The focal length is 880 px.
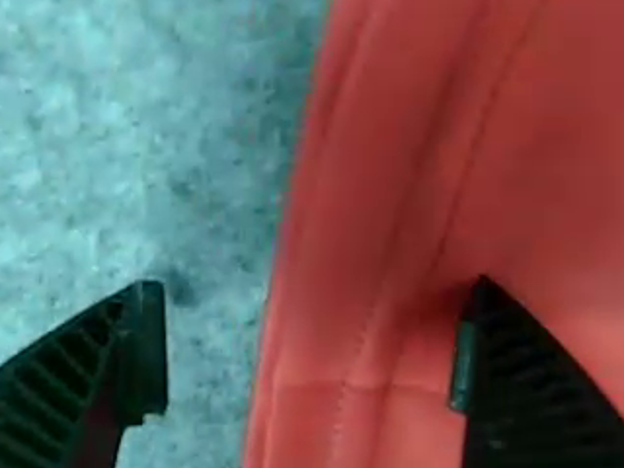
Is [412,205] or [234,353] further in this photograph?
[234,353]

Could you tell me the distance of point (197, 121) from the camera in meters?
0.11

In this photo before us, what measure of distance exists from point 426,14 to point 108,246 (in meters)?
0.05

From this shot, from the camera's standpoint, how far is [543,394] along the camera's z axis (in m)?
0.10

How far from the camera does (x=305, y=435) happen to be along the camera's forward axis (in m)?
0.14

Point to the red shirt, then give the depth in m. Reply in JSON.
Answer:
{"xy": [572, 98], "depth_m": 0.113}

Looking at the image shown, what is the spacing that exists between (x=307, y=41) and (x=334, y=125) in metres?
0.01

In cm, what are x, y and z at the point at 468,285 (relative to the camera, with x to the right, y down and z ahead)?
(2.1, 0.7, 12.7)

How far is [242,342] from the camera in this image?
0.446 ft

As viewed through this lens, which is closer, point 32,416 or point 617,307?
point 32,416

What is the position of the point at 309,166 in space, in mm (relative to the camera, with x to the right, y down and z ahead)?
(0, -8, 112)

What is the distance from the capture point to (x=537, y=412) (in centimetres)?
10.0

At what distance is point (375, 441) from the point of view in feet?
0.47

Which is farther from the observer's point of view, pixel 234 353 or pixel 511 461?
pixel 234 353

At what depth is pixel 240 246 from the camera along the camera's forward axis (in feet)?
0.41

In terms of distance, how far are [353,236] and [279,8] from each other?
31mm

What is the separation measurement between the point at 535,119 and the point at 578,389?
0.108ft

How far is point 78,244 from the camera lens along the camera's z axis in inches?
4.79
